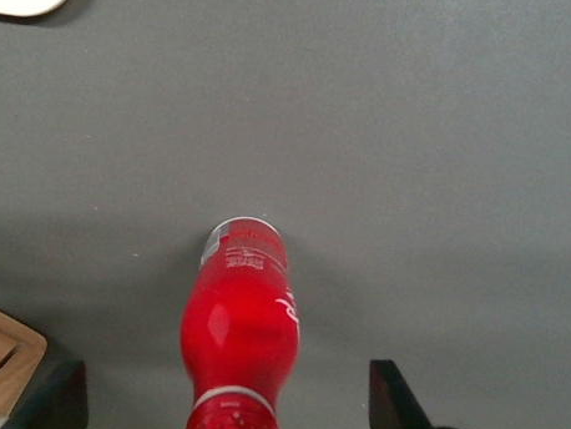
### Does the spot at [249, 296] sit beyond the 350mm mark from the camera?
no

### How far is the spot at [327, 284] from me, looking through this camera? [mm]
322mm

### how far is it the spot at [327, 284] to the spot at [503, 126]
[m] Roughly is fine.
0.15m

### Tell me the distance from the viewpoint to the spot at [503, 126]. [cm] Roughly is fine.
31cm

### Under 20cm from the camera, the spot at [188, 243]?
no

